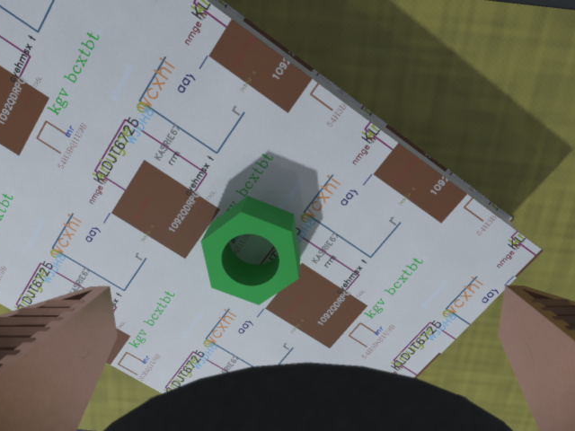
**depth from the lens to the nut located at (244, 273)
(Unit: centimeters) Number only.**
19.6

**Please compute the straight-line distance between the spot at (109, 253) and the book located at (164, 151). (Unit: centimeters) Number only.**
4.9

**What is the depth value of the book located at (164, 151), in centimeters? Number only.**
19.0

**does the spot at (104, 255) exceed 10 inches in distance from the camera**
No.

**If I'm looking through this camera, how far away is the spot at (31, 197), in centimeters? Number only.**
20.0

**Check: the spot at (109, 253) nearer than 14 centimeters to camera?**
No.

